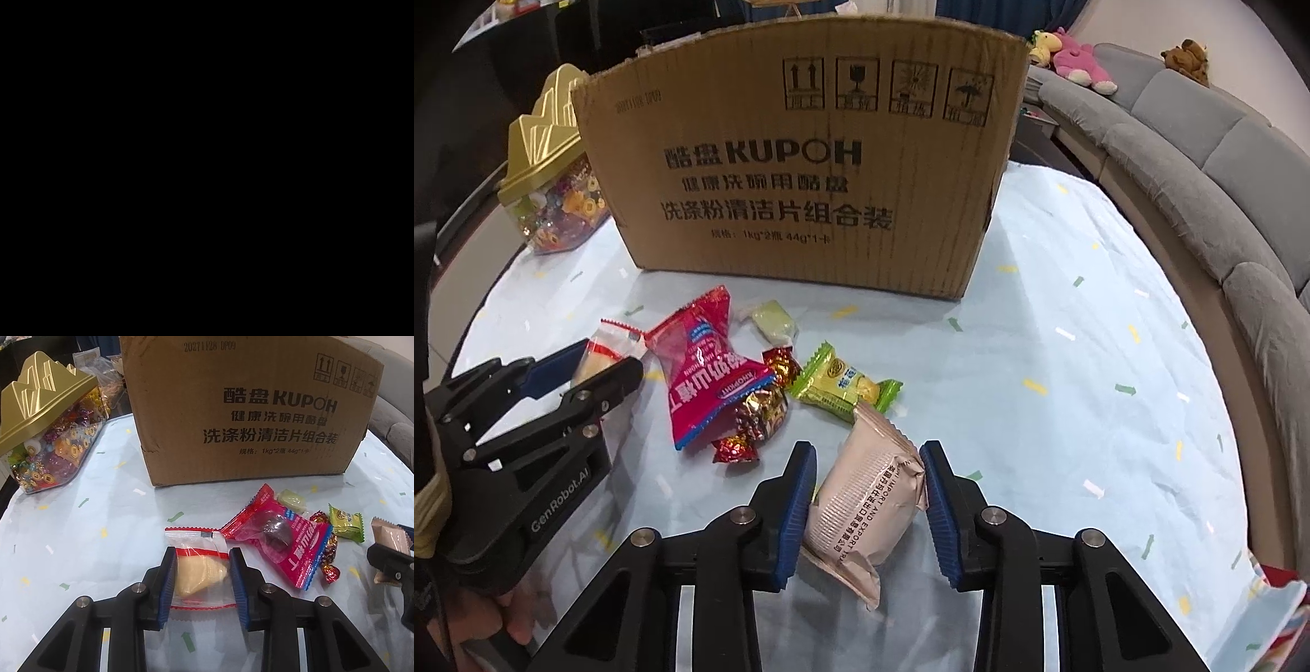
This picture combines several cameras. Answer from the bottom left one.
Tell me how far into the scene the pale green sweet seen at <291, 499> sits, measured from the camera. I need it in inches.
6.3 inches.

Which sits closer to the camera, the tablecloth seen at <81, 541> or the foil-wrapped candies seen at <329, 569>, in this frame?
The foil-wrapped candies.

What is the Euclidean distance between the tablecloth seen at <81, 541> and the green packet seen at <344, 523>? I need it in inches.
9.4 inches.

Are the camera and the gold-lidded candy jar seen at <48, 433> separated by more than 4.2 inches?
Yep.

The green packet seen at <344, 523> closer than the point at <170, 599>?
Nope.

Find the depth of the point at <198, 608>. I need it in inches.
3.9 inches.

Camera-to-red packet seen at <280, 541> range? I need it in inches.
4.6 inches.

How far off is the point at <167, 643> from whoever took this picture? I need it in inches.
3.8 inches.

